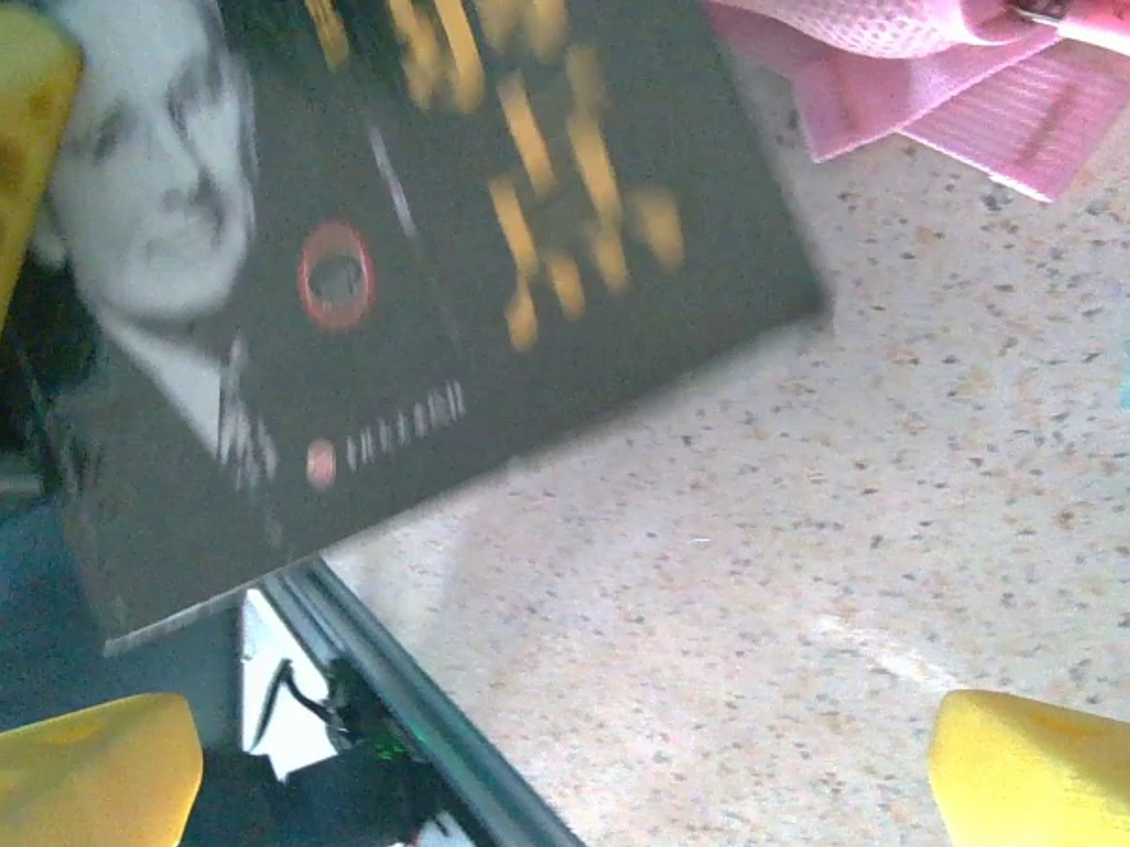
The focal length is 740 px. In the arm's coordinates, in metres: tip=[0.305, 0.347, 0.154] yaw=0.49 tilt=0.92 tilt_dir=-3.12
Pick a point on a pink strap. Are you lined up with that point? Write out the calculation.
Pink strap: at (924, 85)
Going straight down, the gripper lands at: (993, 556)
Error right in the picture: about -0.019 m
Error up in the picture: about 0.119 m
Picture right, in the arm's axes = (cos(yaw), sin(yaw)) = (cos(0.49), sin(0.49)) = (0.882, 0.471)
Picture up, in the arm's axes = (-sin(yaw), cos(yaw)) = (-0.471, 0.882)
Move = error right * picture right + error up * picture up = -0.019 * (0.882, 0.471) + 0.119 * (-0.471, 0.882) = (-0.073, 0.096) m
Target = tip + move = (0.305, 0.347) + (-0.073, 0.096) = (0.232, 0.443) m
Length of the move = sqrt((-0.073)^2 + 0.096^2) = 0.121 m
Lined up (within 0.02 m)? 0.121 >= 0.02, so no
